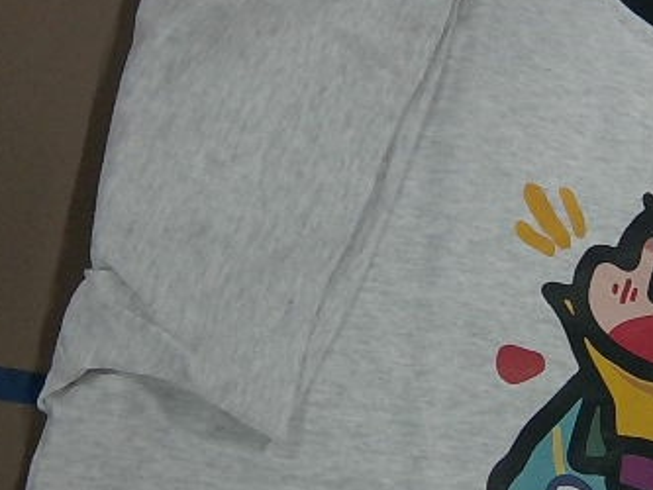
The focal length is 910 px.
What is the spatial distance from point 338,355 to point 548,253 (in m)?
0.109

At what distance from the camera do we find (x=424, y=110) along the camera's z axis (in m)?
0.377

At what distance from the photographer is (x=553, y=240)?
0.388 meters

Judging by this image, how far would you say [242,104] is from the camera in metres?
0.346

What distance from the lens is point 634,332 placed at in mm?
395

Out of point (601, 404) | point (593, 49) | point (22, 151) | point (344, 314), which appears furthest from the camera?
point (593, 49)

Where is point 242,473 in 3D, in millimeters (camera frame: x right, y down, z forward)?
(-28, 78, 318)

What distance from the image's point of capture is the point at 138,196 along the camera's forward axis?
0.321 m

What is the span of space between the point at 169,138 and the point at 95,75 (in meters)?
0.034

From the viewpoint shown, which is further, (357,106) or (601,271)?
(601,271)

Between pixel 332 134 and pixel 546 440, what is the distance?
0.495 feet

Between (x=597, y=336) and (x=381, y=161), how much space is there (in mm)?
122

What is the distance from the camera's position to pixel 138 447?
30.6cm

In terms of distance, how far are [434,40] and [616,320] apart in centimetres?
14.6

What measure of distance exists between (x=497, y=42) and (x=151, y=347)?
20.2 cm

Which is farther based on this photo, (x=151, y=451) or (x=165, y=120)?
(x=165, y=120)

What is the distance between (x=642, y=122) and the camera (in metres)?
0.421

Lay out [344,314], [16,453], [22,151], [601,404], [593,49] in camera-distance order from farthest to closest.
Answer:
[593,49], [601,404], [344,314], [22,151], [16,453]

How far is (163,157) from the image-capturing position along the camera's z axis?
328 millimetres

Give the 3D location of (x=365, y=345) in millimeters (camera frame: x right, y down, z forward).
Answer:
(15, 38, 344)

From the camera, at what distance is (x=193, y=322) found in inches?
12.57

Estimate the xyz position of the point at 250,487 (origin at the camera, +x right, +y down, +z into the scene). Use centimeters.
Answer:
(-2.6, 8.3, 31.7)

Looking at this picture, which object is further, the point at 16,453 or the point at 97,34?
the point at 97,34
